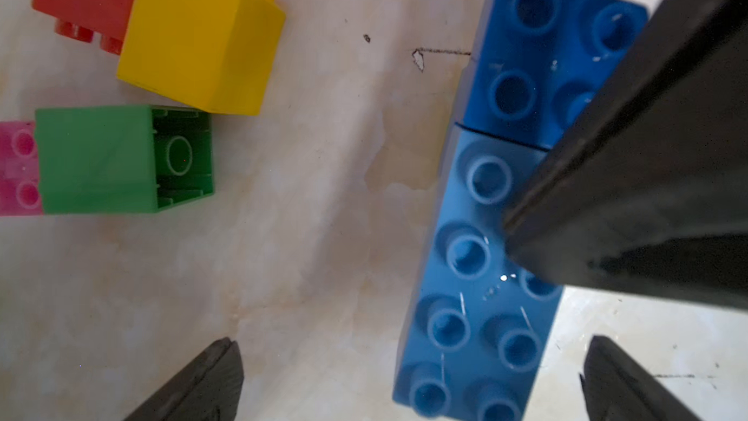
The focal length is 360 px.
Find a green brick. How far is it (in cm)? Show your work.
Position in the image: (104, 148)
Edges: (121, 105), (126, 212)
Span in pixels = √((126 − 121)² + (212 − 105)²) = 107 px
Actual span ≈ 3.1 cm
Depth = focal length × actual span / span in pixels = 360 × 3.1 / 107 = 10.4 cm
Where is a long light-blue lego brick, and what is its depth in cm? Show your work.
Position in the image: (483, 309)
Edges: (456, 418), (520, 145)
Span in pixels = √((520 − 456)² + (418 − 145)²) = 280 px
Actual span ≈ 6.1 cm
Depth = focal length × actual span / span in pixels = 360 × 6.1 / 280 = 7.8 cm
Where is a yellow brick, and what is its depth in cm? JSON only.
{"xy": [204, 26], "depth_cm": 10.8}
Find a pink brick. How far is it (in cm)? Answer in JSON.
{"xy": [2, 144], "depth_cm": 12.6}
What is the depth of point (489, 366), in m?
0.083
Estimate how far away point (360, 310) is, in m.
0.143
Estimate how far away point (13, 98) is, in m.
0.146
